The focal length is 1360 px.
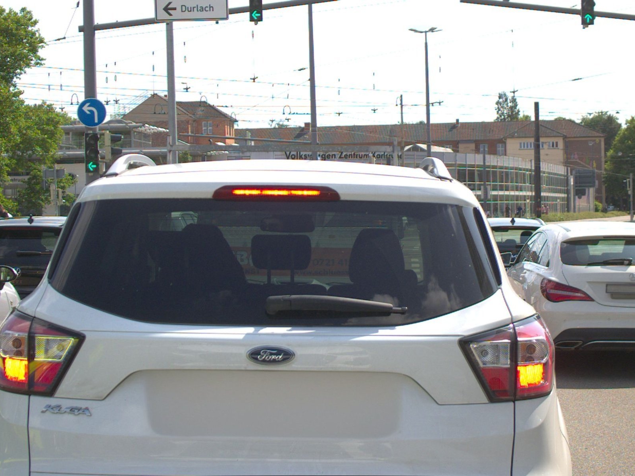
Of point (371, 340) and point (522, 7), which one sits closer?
point (371, 340)

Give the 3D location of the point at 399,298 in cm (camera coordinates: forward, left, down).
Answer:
(380, -23, 17)

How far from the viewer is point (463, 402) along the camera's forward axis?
11.8 feet

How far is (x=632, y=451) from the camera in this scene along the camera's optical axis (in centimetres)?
886

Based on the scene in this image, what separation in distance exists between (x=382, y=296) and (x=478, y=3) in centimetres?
2525

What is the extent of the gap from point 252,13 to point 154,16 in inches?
78.4

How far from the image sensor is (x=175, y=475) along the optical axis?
142 inches

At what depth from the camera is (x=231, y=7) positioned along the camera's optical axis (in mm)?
27758

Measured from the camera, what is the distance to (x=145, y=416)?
361 centimetres

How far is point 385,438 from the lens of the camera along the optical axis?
3.54 meters

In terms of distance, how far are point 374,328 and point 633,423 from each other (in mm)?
6868

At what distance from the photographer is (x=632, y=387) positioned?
12.0m

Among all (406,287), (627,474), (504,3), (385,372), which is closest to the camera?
(385,372)

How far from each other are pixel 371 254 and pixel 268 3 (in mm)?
24451

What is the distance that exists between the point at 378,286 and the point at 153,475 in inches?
30.7

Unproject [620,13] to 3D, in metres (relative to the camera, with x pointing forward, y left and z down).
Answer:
(28.36, -6.30, -4.64)

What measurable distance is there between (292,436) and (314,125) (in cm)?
6905

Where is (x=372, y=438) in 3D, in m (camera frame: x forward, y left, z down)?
(3.49, -0.14, 0.51)

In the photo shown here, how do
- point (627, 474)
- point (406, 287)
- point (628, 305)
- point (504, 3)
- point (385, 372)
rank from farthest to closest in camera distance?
point (504, 3)
point (628, 305)
point (627, 474)
point (406, 287)
point (385, 372)

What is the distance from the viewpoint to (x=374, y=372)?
354 centimetres

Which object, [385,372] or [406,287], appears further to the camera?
[406,287]

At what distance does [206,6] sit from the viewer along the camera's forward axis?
27.7 m
